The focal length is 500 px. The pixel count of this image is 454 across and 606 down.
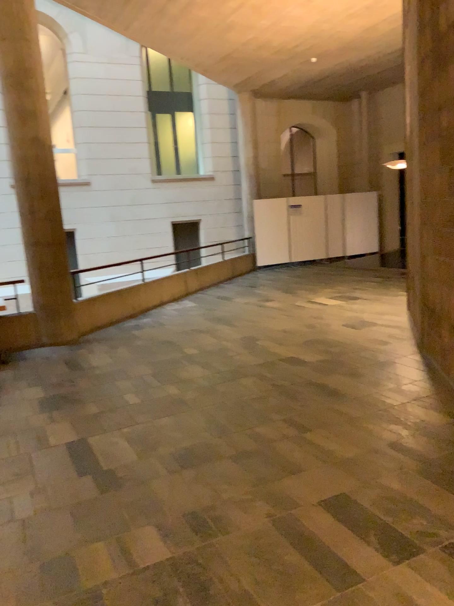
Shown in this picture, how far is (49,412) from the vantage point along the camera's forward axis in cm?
439

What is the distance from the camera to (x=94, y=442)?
3.70 metres

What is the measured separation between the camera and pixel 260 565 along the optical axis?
228 centimetres

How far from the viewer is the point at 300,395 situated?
4340mm

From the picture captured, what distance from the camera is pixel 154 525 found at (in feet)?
8.65

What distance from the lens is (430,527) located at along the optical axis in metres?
2.45

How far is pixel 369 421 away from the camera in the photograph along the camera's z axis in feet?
12.1

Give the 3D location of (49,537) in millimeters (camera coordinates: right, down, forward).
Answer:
(-925, 1224, 2615)

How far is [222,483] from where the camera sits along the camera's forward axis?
9.84 ft

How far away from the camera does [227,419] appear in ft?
13.0

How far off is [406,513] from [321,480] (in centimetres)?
52

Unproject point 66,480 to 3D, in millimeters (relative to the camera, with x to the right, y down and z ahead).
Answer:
(-1023, 1134, 3188)

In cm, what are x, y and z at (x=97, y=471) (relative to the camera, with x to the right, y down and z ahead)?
(-85, 110, 327)

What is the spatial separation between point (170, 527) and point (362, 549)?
3.14 ft

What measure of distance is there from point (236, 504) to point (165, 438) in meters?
1.06
